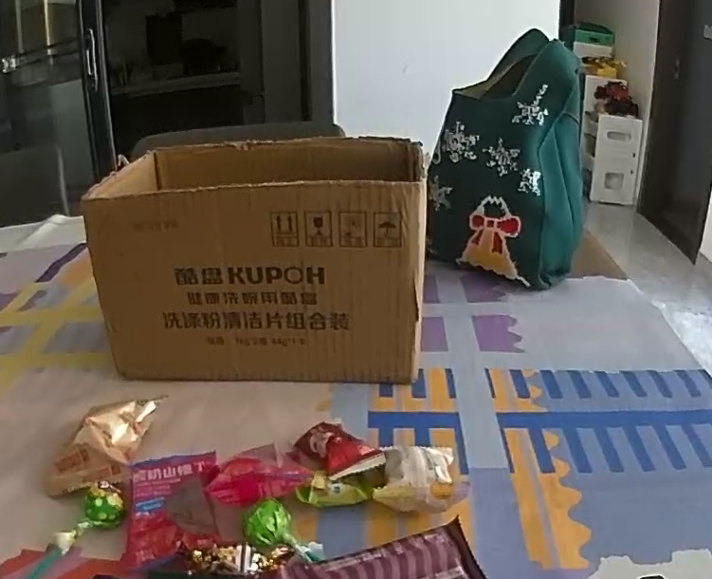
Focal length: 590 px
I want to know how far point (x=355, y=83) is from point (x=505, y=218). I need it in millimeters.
1097
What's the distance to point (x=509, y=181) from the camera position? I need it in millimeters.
523
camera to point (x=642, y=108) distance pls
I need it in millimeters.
3271
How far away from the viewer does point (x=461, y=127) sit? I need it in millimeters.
528
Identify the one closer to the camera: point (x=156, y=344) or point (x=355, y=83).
point (x=156, y=344)
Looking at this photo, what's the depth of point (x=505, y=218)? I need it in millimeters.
528
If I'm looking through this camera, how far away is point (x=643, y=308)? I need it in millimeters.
520
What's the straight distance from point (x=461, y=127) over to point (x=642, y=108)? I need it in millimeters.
3381
